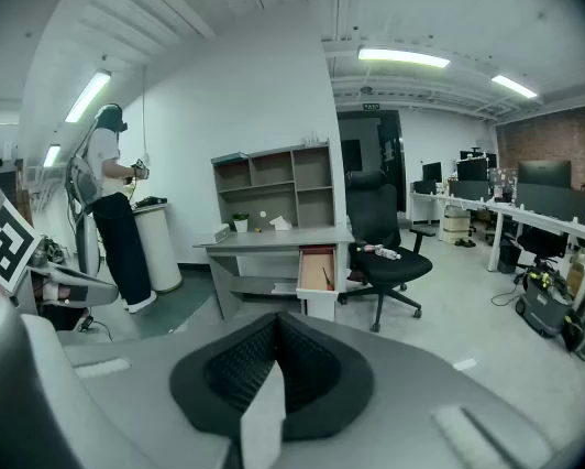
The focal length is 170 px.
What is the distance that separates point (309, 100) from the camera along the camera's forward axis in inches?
42.63

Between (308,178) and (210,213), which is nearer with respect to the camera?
(308,178)

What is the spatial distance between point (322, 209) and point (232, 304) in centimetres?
113.8

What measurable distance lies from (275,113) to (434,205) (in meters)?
4.463

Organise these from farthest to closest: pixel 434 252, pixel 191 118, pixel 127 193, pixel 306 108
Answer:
1. pixel 434 252
2. pixel 127 193
3. pixel 191 118
4. pixel 306 108

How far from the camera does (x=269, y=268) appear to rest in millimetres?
1491

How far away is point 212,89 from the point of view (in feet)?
3.759

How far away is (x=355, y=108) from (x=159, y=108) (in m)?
3.723

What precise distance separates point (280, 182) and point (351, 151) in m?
3.768

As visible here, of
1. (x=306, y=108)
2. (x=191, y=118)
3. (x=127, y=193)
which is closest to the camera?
(x=306, y=108)

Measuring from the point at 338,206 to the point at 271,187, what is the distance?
559 mm

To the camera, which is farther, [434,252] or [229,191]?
[434,252]

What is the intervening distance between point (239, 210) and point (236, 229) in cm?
19.3

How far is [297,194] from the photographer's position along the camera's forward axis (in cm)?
118.6

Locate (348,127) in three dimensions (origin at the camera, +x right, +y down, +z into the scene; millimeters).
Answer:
(1506, -2828, 3876)

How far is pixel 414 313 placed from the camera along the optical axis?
1.203 m

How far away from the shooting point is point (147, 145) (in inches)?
54.46

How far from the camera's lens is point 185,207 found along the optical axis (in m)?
1.489

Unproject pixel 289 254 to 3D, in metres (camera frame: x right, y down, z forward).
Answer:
(-0.016, 0.125, 1.013)

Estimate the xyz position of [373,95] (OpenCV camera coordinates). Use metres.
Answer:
(1.806, -2.999, 2.808)

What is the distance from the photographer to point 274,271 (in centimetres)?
149.2

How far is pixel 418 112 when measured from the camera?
2938 mm
